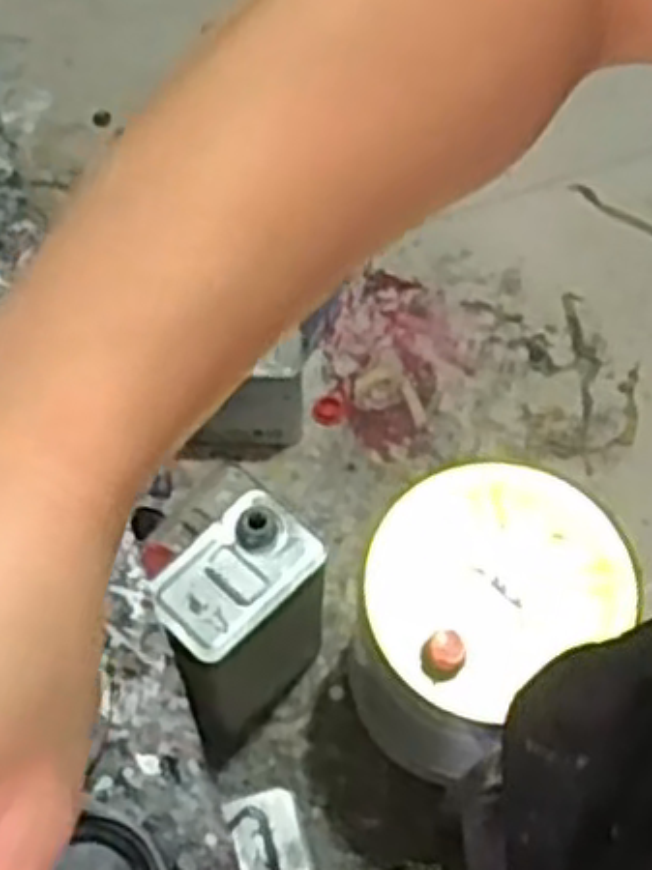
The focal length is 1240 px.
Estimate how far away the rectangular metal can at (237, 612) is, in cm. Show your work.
Edge pixels: (263, 490), (213, 768)
True size ≈ 29.2 cm
Size in the image = √((263 - 213)² + (768 - 490)²) = 282 px
Depth = focal length · true size / size in the image = 1240 · 29.2 / 282 = 128.4 cm
